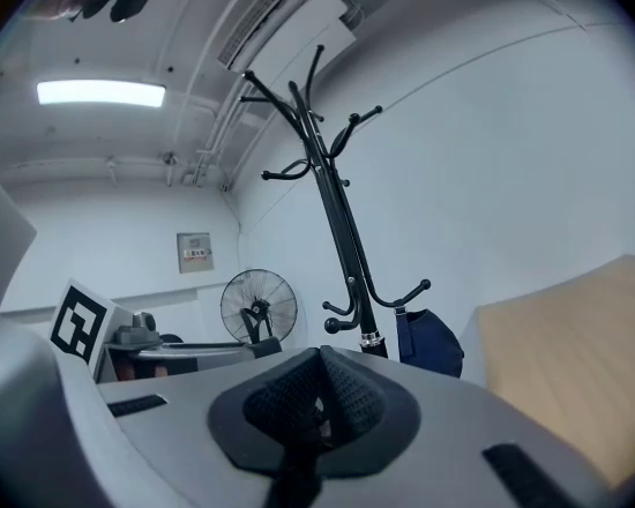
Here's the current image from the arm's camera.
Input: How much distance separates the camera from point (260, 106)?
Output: Roughly 193.6 centimeters
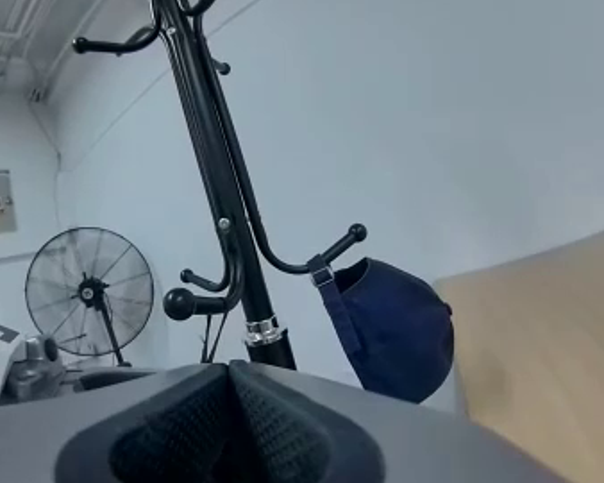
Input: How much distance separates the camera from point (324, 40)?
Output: Roughly 107.9 centimeters
